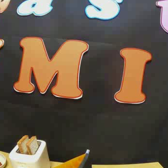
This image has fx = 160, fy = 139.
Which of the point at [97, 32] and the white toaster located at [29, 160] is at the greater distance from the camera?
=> point at [97, 32]
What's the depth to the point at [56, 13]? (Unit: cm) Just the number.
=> 80.3
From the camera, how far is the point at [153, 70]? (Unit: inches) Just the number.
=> 29.3
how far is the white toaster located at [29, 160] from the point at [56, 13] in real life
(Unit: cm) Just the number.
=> 80.3
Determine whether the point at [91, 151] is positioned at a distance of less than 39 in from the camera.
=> Yes.
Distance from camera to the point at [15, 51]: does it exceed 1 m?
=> No.
